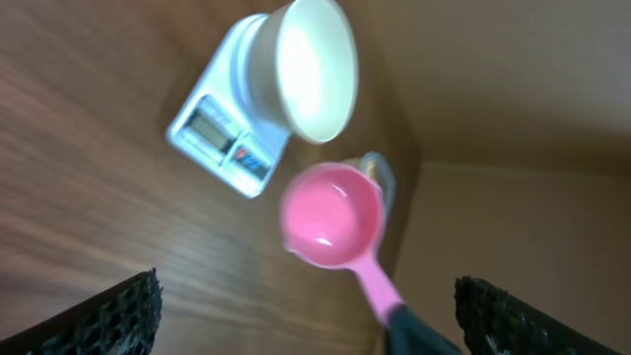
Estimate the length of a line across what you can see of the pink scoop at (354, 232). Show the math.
Physical span ≈ 6.5 cm
Opposite edges: (328, 267), (381, 199)
Span in the image = √((381 - 328)² + (267 - 199)²) = 86 px
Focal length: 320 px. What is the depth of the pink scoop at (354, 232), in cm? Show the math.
Depth = focal length × physical span / span in the image = 320 × 6.5 / 86 = 24.2 cm
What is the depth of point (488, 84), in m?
0.74
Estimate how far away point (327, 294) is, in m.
0.65
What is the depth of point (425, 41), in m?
0.69
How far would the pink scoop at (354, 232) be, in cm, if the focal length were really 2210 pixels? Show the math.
Depth = focal length × physical span / span in the image = 2210 × 6.5 / 86 = 167.0 cm
